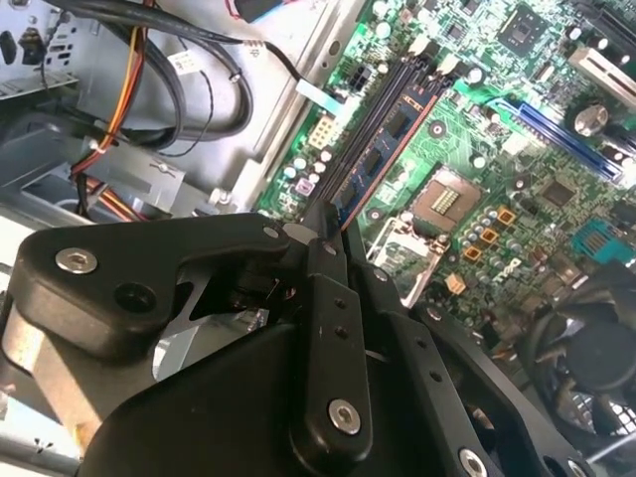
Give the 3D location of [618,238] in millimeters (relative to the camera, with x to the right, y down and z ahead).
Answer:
(215, 1, 278)

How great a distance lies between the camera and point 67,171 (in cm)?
24.2

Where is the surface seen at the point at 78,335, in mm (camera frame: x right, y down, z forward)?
(-40, 16, 64)

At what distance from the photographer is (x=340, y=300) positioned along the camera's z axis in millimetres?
93

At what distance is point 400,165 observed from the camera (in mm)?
277

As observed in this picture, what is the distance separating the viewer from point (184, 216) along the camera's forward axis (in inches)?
10.36

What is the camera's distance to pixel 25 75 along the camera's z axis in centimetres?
22.1

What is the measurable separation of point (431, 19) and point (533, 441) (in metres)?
0.231

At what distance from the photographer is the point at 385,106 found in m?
0.252

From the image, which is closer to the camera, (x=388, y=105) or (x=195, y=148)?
(x=388, y=105)

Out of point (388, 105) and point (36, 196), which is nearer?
point (36, 196)

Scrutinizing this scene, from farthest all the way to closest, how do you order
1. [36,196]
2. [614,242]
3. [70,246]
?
[614,242] → [36,196] → [70,246]

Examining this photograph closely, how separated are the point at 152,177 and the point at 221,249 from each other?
0.174m

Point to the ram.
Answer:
[376,160]

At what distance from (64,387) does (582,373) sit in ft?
0.900

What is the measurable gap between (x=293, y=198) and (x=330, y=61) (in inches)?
3.81

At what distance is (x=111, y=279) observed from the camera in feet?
0.228

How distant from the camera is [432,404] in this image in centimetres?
7.1
